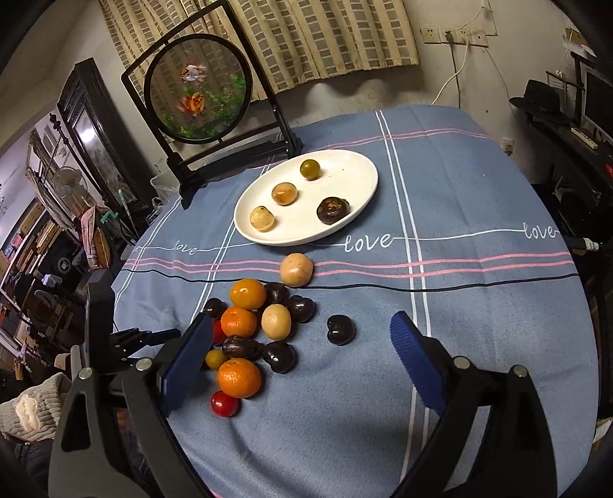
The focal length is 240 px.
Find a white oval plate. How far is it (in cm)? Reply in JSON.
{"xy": [349, 175], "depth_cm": 40.8}
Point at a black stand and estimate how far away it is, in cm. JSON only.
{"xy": [290, 146], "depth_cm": 50.3}
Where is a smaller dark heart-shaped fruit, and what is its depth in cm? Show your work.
Pixel: (301, 308)
Edges: (286, 305), (314, 313)
Apparent span = √((314 - 286)² + (313 - 305)²) = 29 px
Real span ≈ 3.2 cm
Depth = focal length · real span / apparent span = 240 · 3.2 / 29 = 26.5 cm
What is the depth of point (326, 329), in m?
0.243
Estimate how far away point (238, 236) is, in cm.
41.4
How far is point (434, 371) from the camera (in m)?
0.067
